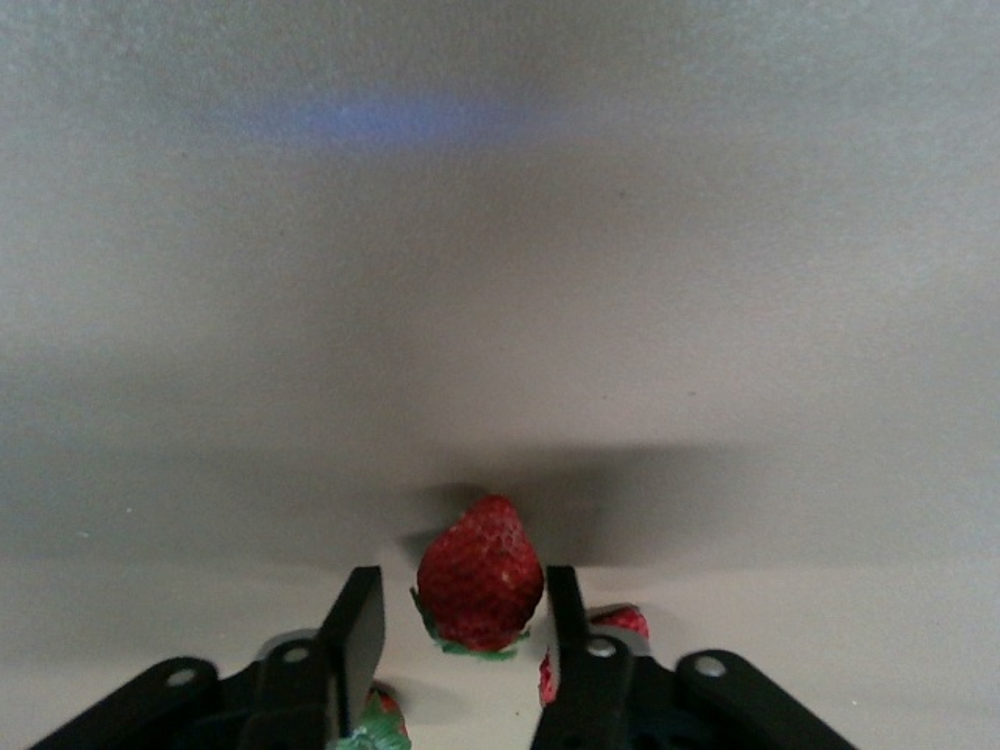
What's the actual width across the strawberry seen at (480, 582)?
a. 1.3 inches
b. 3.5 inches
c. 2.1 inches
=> a.
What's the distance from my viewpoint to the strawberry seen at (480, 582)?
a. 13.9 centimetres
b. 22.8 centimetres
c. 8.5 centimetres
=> a.
